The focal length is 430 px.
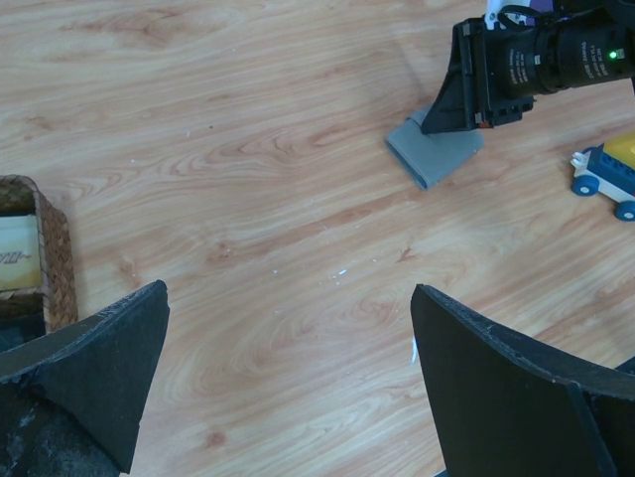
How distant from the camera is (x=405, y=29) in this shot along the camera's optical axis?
1.885ft

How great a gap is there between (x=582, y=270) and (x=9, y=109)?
0.66 m

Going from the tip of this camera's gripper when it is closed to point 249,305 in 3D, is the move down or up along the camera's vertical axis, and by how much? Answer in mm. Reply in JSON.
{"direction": "down", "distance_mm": 46}

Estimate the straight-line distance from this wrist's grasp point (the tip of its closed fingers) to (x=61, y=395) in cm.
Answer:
8.2

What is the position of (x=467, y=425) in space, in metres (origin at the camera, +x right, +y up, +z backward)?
(0.036, -0.045, -0.105)

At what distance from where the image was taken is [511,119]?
17.02 inches

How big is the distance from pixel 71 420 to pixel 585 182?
60.2 cm

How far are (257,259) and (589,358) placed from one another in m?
0.38

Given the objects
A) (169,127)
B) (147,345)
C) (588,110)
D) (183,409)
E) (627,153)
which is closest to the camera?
(147,345)

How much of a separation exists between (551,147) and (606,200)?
96 mm

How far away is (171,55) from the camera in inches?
18.76

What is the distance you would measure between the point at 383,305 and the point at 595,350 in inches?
9.96

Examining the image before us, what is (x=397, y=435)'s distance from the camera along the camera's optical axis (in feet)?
1.34

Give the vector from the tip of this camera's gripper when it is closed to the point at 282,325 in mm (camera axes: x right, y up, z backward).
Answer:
(-25, -65, -265)

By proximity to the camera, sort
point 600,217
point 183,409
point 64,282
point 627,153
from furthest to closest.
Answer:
1. point 600,217
2. point 627,153
3. point 183,409
4. point 64,282

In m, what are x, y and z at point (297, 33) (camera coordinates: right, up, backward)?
(-0.026, 0.253, -0.529)

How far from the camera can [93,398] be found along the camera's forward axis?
9.0 cm

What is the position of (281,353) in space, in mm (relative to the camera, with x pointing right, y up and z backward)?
(-35, -109, -406)

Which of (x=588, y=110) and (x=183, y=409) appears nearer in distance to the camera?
(x=183, y=409)

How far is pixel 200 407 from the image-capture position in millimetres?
374

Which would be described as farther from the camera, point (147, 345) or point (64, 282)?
point (64, 282)

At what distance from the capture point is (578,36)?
338 mm

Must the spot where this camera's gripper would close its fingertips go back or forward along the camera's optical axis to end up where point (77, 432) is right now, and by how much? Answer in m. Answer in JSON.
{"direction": "back", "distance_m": 0.065}

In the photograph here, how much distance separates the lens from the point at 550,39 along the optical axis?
0.36 metres

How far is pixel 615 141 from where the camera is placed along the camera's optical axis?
0.52 m

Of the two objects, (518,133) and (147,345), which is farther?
(518,133)

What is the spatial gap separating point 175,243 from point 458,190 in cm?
32.7
